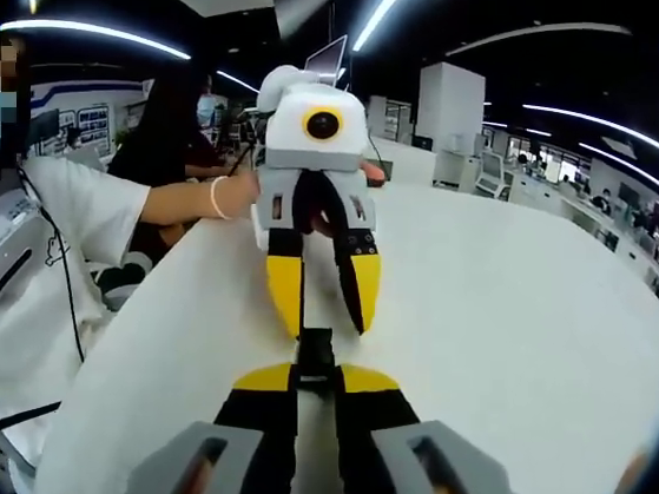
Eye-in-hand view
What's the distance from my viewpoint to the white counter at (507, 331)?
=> 15.4 cm
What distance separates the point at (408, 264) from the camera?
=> 23.6 cm
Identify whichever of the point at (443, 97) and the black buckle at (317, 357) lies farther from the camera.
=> the point at (443, 97)
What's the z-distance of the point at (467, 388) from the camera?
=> 11.3 cm
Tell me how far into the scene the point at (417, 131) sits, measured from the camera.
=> 475.6 cm
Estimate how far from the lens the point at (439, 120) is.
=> 388.0 cm
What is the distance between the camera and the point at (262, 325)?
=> 15.3 cm
